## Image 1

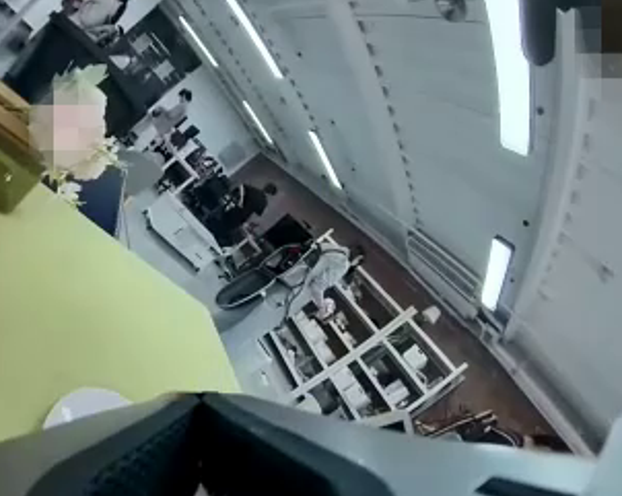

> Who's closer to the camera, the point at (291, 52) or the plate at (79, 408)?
plate at (79, 408)
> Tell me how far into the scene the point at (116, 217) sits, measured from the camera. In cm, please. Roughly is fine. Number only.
71
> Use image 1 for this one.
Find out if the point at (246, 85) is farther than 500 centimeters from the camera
no
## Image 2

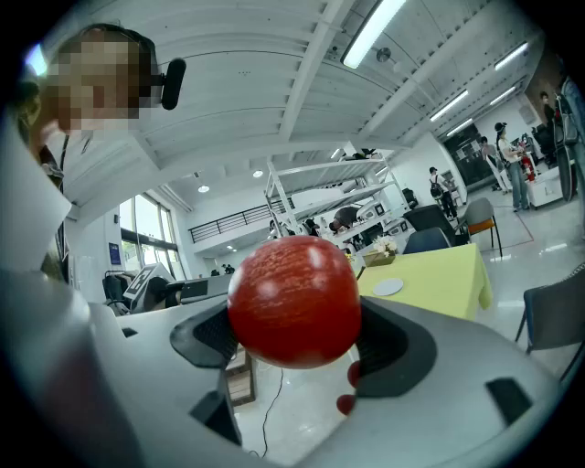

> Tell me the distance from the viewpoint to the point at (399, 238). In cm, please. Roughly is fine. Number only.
180
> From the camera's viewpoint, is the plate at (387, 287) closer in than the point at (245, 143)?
yes
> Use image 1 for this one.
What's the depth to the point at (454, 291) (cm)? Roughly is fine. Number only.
443
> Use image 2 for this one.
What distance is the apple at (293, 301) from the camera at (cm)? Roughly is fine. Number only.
5
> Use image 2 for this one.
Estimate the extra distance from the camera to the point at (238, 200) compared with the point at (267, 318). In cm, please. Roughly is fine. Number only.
682
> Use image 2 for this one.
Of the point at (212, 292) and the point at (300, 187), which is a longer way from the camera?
point at (300, 187)
